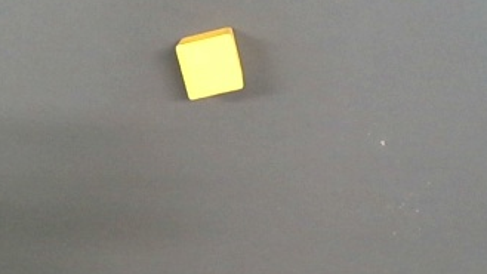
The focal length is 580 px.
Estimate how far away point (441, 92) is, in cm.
55.9
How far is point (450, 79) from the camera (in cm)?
55.5
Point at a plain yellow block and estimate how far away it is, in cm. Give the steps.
Pixel: (210, 64)
Edges: (180, 70), (238, 57)
Size in the image = sqrt((238 - 180)^2 + (70 - 57)^2) = 59 px
True size ≈ 5.2 cm
Depth = focal length * true size / size in the image = 580 * 5.2 / 59 = 51.1 cm
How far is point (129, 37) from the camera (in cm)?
54.6
